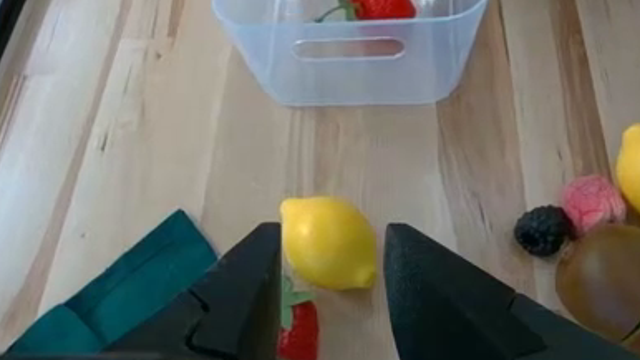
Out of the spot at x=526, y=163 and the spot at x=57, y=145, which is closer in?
The spot at x=526, y=163, it seems.
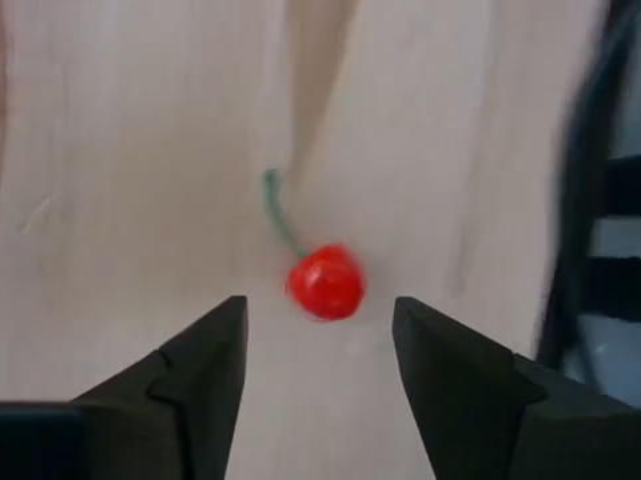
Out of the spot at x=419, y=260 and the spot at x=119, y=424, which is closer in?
The spot at x=119, y=424, it seems.
